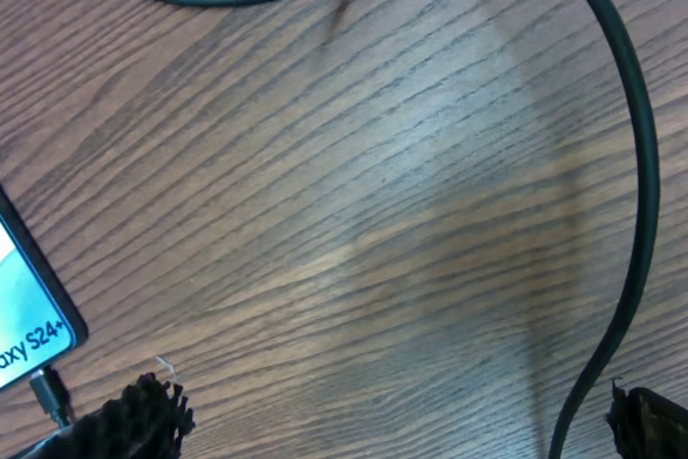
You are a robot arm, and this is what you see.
From the jaws, how far left or right is the phone @ (28, 323)?
Left 7.7 inches.
What is the projected distance from the fingertips to the phone @ (28, 323) along the approach direction?
4.6 inches.
